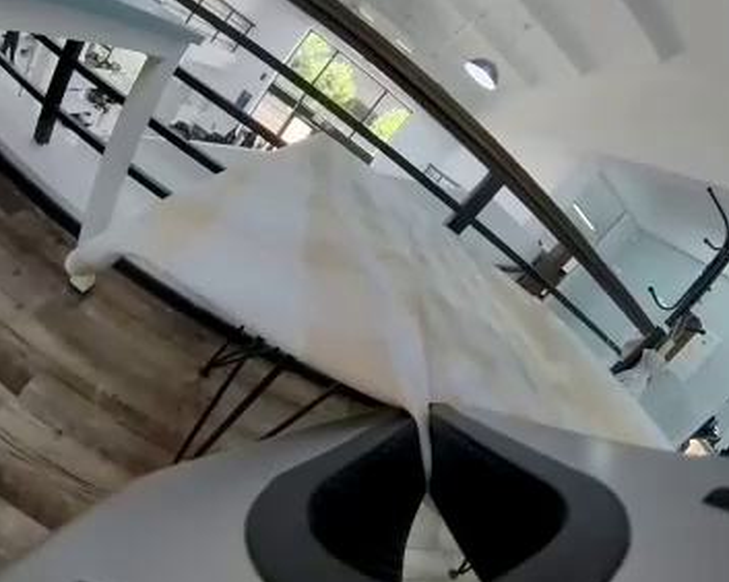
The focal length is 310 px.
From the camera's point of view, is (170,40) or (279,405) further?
(279,405)

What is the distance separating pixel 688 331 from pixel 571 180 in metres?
2.365

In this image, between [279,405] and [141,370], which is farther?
[279,405]

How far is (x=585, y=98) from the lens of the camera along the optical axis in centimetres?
295.8

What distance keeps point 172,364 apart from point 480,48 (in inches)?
240.76

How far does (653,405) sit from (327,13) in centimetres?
429.2

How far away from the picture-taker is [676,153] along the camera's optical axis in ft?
5.544

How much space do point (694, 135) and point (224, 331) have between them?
3530mm

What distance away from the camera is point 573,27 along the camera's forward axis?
2.531 meters

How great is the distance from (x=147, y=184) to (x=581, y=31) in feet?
15.209

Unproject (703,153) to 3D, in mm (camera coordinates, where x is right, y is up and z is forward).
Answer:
(2659, 1059, 1454)

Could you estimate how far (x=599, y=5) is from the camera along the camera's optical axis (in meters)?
1.946

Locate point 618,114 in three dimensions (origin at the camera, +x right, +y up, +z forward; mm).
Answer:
(2736, 1931, 2397)

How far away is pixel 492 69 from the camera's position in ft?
10.457

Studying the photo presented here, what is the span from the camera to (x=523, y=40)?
338.9cm

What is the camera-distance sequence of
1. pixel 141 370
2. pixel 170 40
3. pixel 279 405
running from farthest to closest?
pixel 279 405
pixel 141 370
pixel 170 40

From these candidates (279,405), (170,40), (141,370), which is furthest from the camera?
(279,405)

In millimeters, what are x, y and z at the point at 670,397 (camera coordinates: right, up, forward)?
(3229, -1278, 2367)

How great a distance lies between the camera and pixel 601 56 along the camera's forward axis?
101.89 inches

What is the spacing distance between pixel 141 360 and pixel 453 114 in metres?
1.083

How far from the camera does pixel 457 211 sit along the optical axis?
3.065 ft

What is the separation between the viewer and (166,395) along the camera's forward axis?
765mm
